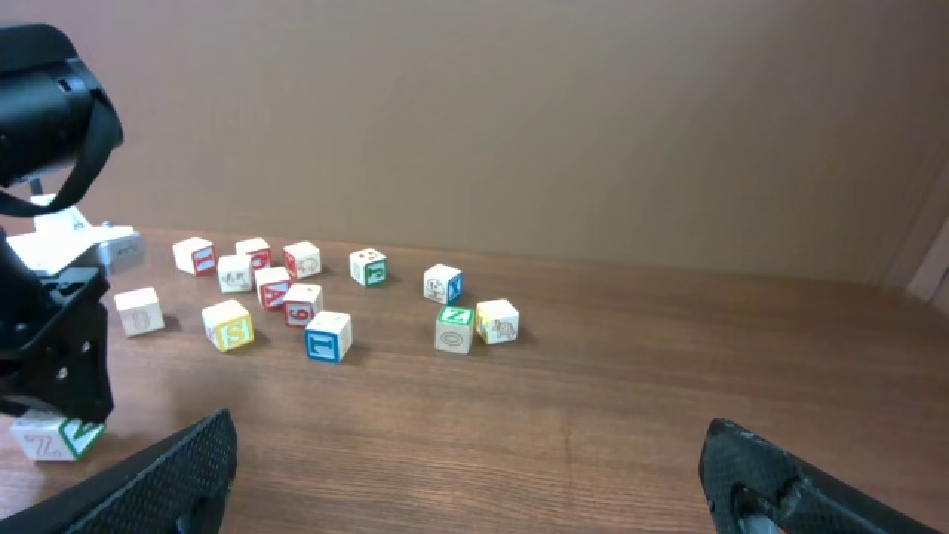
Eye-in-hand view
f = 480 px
L/R offset from the jaws to the bird cube at (x=229, y=327) (cm) ... left: 21.0
TCP approach offset of the bird cube at (x=229, y=327) (cm) ... 28.0
fingertips to the blue-lettered cube at (x=328, y=335) along approach axis (cm) ... 27.1
the blue-lettered cube at (x=328, y=335) left/right of gripper ... left
